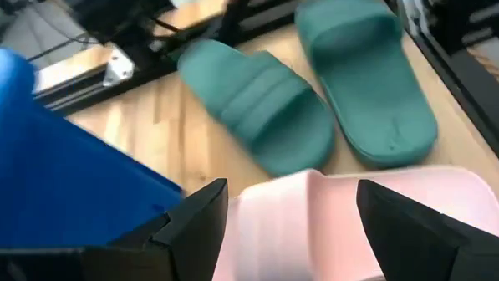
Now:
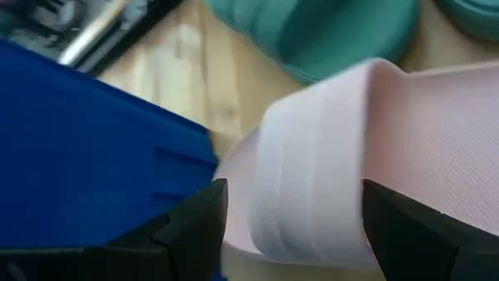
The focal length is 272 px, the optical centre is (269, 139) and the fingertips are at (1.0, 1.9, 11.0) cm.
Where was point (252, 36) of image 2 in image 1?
[231, 130]
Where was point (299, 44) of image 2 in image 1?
[262, 141]
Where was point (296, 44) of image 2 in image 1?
[261, 141]
